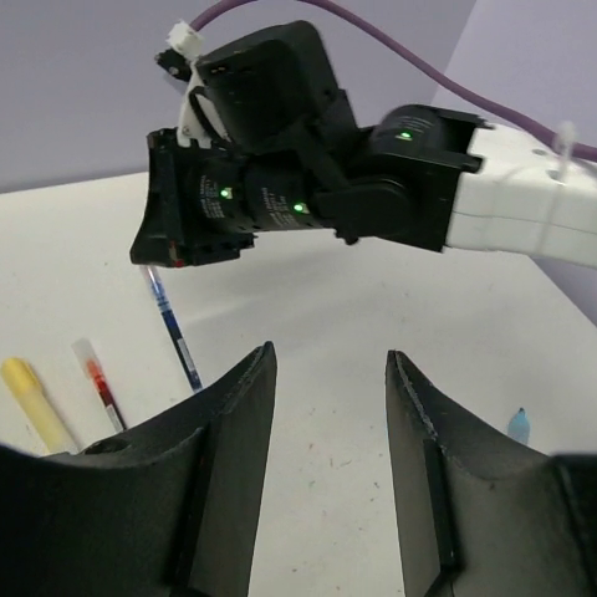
Horizontal centring requires the yellow marker at (18, 373) to move toward the right.
Direction to move the gripper sideways, away from the red pen at (83, 351): right.
